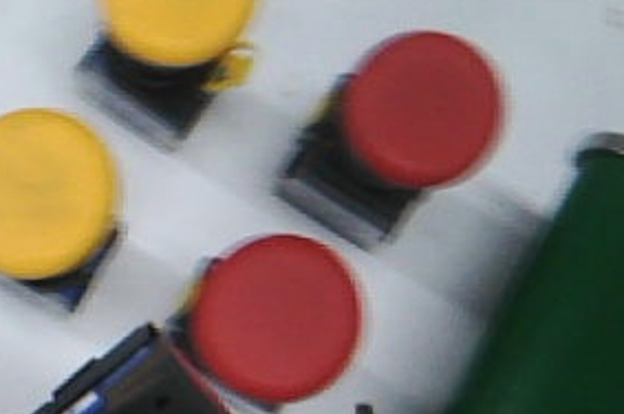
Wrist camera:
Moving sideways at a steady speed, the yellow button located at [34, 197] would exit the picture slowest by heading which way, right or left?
right
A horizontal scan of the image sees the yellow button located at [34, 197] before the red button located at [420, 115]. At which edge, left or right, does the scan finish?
right
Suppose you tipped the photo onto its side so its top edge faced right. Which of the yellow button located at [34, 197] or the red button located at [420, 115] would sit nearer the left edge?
the yellow button
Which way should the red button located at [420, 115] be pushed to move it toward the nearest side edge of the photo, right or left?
right
